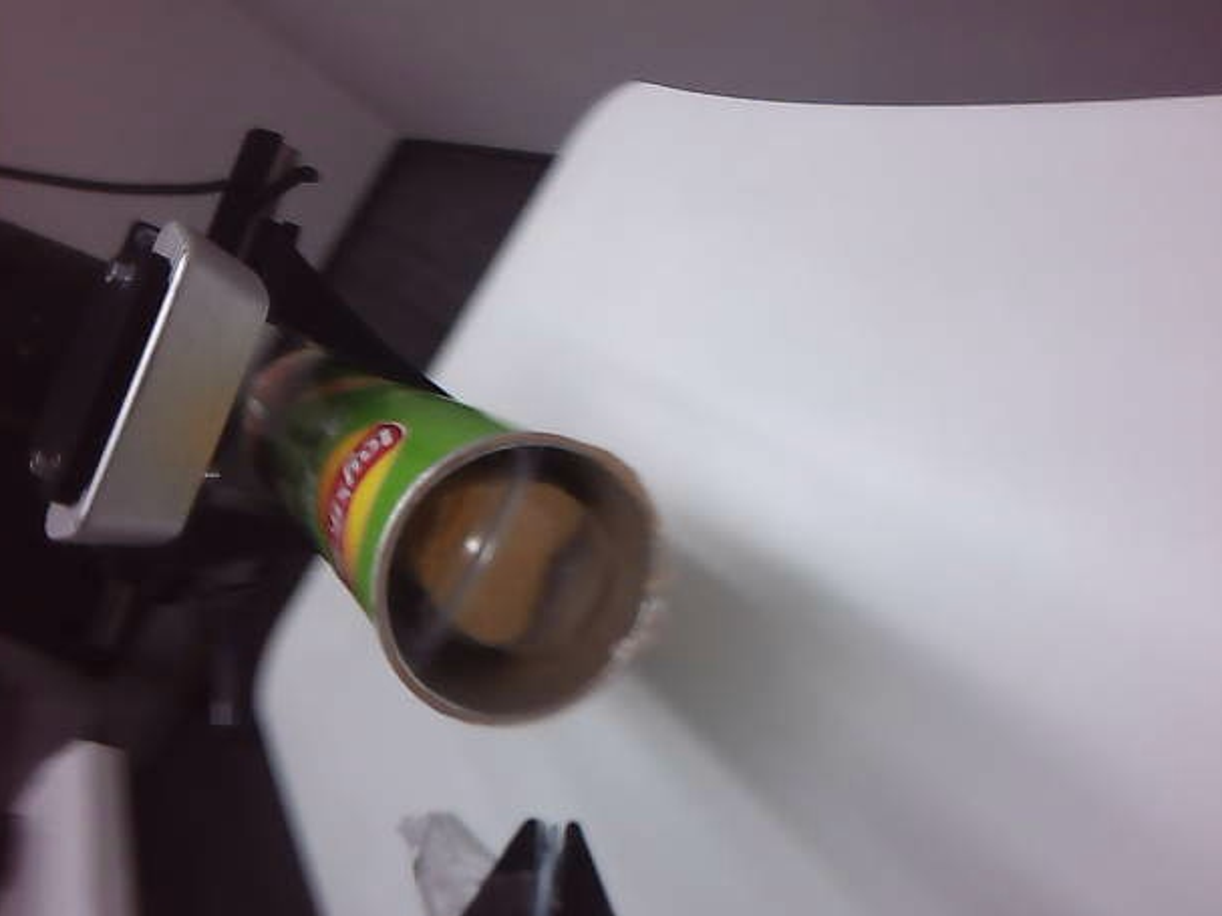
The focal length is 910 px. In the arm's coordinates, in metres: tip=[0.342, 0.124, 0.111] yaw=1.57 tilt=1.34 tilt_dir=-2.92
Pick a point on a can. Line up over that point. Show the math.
Can: pixel (492, 544)
Spot straight below the gripper: below the image
Error right in the image ~ -0.079 m
Error up in the image ~ 0.099 m
Image right, in the arm's axes = (cos(yaw), sin(yaw)) = (cos(1.57), sin(1.57)) = (0.001, 1.000)
Image up, in the arm's axes = (-sin(yaw), cos(yaw)) = (-1.000, 0.001)
Move = error right * image right + error up * image up = -0.079 * (0.001, 1.000) + 0.099 * (-1.000, 0.001) = (-0.099, -0.079) m
Goal = tip + move = (0.342, 0.124) + (-0.099, -0.079) = (0.243, 0.045) m
Distance to move = sqrt((-0.099)**2 + (-0.079)**2) = 0.127 m
Lined up before moving (within 0.02 m)? 0.127 >= 0.02, so no
